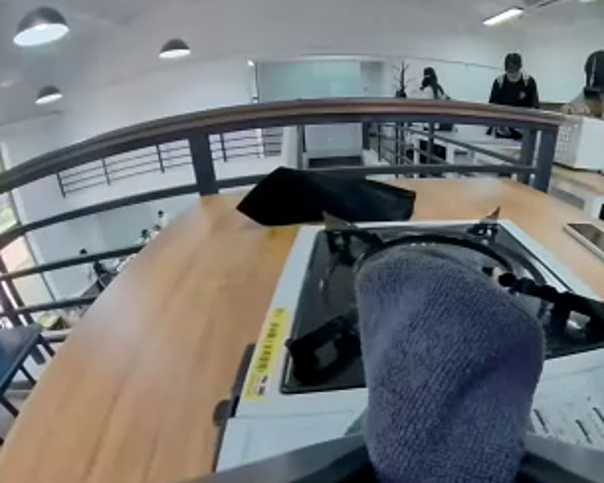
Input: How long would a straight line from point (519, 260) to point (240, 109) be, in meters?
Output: 0.9 m
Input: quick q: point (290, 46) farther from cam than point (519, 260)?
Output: Yes.
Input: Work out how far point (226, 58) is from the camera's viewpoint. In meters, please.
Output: It's roughly 5.2 m from the lens.
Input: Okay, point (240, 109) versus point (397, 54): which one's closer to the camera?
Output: Point (240, 109), by the look of it.
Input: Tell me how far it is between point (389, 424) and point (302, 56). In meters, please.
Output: It comes to 6.1 m.
